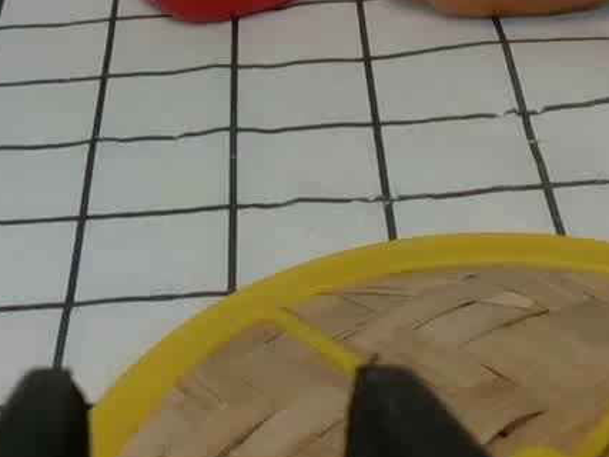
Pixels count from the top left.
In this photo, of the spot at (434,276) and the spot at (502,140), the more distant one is the spot at (502,140).
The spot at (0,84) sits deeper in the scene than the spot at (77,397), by 0.347 m.
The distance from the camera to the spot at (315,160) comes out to 0.409 m.
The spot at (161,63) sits 0.459 m from the camera.
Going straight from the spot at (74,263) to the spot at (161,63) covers 0.108 m.
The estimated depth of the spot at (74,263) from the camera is 0.378 m.
